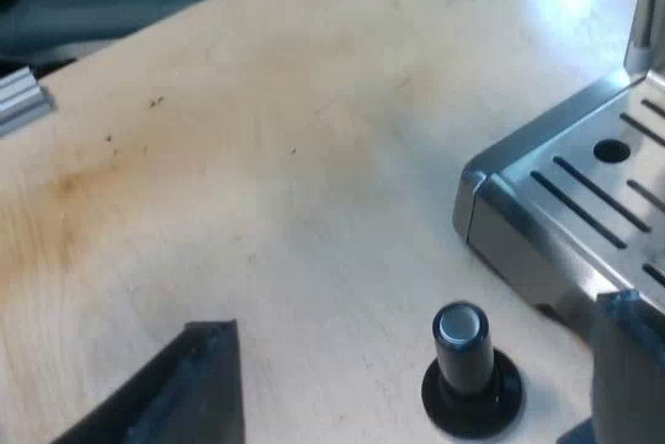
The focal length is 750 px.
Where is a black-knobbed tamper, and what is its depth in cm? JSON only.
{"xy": [468, 371], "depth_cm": 34.0}
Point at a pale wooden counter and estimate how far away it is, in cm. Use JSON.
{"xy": [246, 157], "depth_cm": 52.7}
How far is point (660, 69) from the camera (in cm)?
42.4
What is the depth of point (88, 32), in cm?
127.7
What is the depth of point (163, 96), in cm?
58.8
